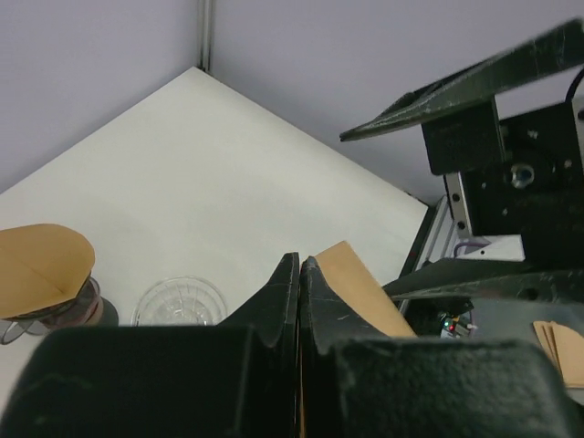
What depth does the camera see the spot at (179, 151) at? In millimetres, please. No need to be exact. Leave out the unit.
785
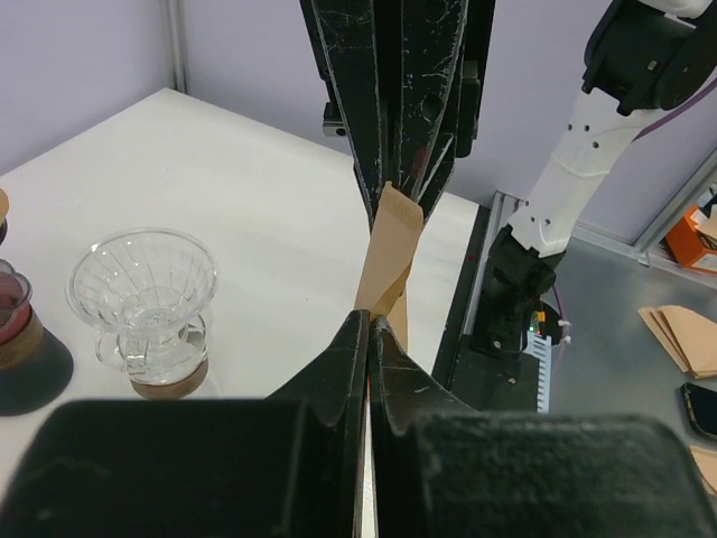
What depth does the camera see the spot at (661, 381) at? In millimetres, please. No need to be exact. Leave out the unit.
629
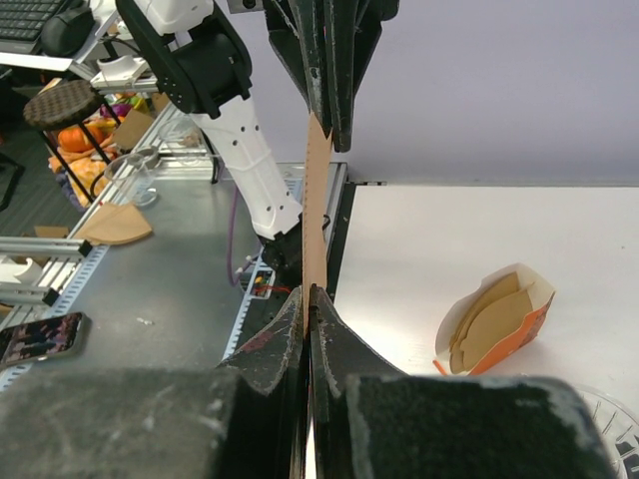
What depth does the camera see the spot at (387, 132) at? In millimetres, please. No need to be exact. Leave out the unit.
790
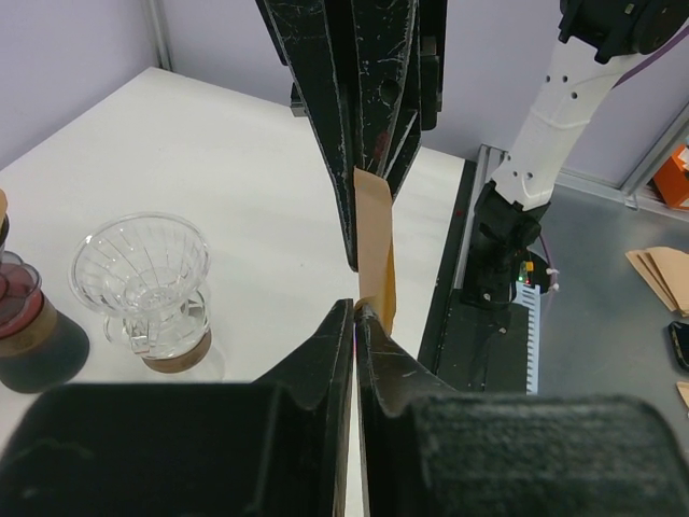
What depth does the camera see the spot at (92, 238) at? In millimetres, please. No need to be exact. Leave out the unit.
339
